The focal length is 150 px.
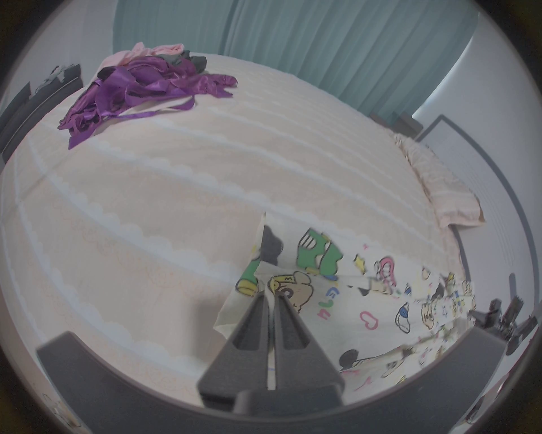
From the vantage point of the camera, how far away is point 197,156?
15.2 centimetres

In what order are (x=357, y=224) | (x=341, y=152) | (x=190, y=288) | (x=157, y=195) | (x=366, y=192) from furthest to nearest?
1. (x=341, y=152)
2. (x=366, y=192)
3. (x=357, y=224)
4. (x=157, y=195)
5. (x=190, y=288)

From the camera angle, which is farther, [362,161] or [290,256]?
[362,161]

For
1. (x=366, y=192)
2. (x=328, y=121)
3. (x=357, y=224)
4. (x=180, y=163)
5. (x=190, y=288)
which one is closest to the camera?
(x=190, y=288)

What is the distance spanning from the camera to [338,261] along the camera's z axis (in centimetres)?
11.9

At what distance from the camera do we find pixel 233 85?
0.998 ft

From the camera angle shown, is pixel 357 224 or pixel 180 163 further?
pixel 357 224

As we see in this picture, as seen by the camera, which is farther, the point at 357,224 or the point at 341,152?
the point at 341,152

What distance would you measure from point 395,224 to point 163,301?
337 mm

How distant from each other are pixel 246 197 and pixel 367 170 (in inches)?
11.14

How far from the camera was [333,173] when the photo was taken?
0.22 meters

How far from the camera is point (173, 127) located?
6.55 inches

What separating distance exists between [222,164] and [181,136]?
0.08m

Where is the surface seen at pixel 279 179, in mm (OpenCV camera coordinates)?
(11, -44, 171)

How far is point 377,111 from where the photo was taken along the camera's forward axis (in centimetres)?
101.6

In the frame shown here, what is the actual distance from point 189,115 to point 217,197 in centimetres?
17.4

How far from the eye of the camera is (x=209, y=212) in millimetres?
125

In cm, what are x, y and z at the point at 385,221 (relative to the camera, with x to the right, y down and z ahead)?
(19.3, 0.7, 20.6)

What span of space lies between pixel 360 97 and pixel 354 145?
1190mm

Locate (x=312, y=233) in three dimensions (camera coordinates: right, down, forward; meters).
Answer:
(0.037, 0.015, 0.126)

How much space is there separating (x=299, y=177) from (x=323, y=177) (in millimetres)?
44

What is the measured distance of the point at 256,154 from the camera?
0.18m

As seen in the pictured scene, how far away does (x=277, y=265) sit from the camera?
0.10m
